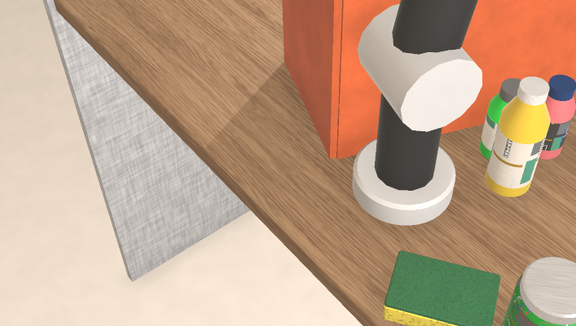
Q1. Tell me the distance from the viewpoint to the bottle at (559, 114). In centimeters, please.
A1. Roughly 86.4 cm.

Q2. Estimate depth: the jar at (547, 310). In centimeters, please.
A2. Roughly 65.0 cm.

Q3. If I'm looking through this camera, how far away is the point at (397, 242), in centimeters?
A3. Roughly 84.0 cm.

Q4. Not the pixel distance, the real one: how far is the bottle at (559, 114) from the jar at (547, 310), in centimeters?
A4. Roughly 29.2 cm.

Q5. Camera distance of the point at (450, 310), in centimeters?
A5. Roughly 74.6 cm.

Q6. Is it the point at (170, 222) or the point at (568, 7) that's closer to the camera?
A6. The point at (568, 7).

Q7. In this picture, how far from the camera is the point at (366, 59), in centimeters?
A7. Roughly 76.1 cm.

Q8. How far does the point at (264, 85) lie from the point of view of this shot, in centimeters?
A8. Roughly 101.5 cm.

